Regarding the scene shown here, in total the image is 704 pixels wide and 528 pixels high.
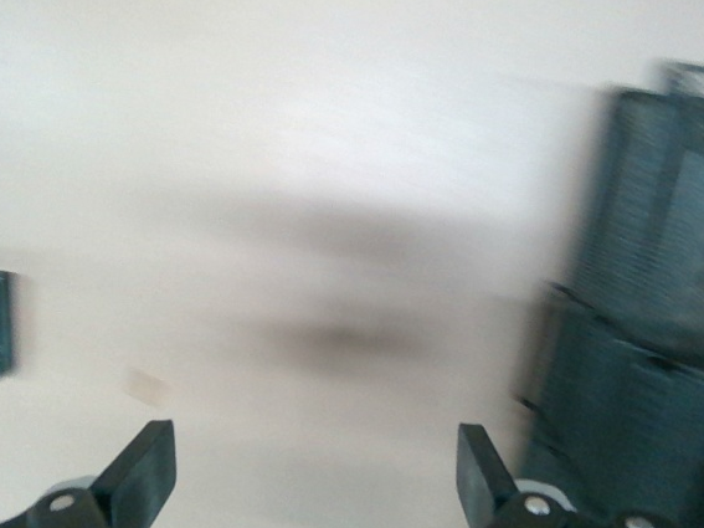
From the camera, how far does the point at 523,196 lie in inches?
12.90

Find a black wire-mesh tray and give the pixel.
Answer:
(659, 333)

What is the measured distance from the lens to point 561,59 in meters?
0.311

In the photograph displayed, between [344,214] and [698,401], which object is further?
[344,214]

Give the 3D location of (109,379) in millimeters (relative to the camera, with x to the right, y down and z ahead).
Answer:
(-189, 90, 374)

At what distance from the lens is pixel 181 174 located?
0.342 metres

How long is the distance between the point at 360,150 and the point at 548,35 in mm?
143

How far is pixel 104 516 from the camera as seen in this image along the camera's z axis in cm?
11.1

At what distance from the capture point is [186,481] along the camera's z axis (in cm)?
38.5

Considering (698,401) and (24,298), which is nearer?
(698,401)

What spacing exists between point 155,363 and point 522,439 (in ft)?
0.928

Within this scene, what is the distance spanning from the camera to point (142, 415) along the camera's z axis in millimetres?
377

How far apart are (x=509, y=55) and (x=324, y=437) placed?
0.304m

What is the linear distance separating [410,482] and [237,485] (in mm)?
137

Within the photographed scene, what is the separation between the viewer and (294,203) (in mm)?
340

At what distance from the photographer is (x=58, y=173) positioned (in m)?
0.347

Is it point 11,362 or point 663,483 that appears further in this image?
point 11,362

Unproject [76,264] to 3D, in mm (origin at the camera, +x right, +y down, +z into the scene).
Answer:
(-207, 0, 359)
